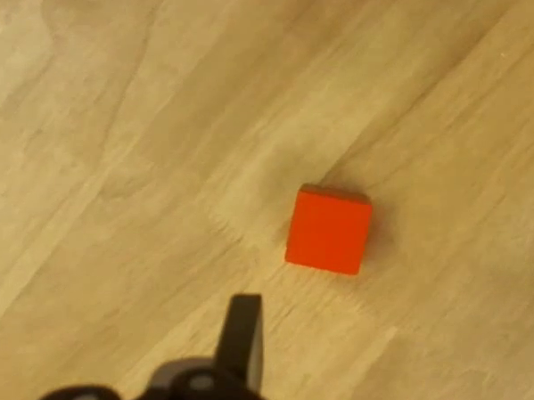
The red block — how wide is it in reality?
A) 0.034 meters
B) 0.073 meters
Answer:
A
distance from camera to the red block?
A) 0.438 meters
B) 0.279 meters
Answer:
B
